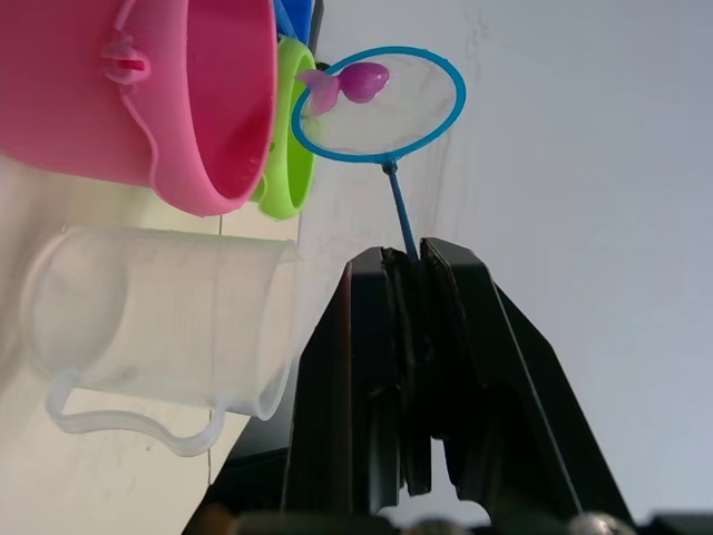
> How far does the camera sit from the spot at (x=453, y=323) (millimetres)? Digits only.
63
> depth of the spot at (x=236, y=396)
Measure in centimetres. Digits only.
18.5
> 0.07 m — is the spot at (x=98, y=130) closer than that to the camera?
no
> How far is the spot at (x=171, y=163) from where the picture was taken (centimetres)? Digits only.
13.8
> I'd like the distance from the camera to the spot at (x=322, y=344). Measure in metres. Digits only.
0.063
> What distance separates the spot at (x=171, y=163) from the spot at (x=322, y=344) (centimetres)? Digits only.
10.2
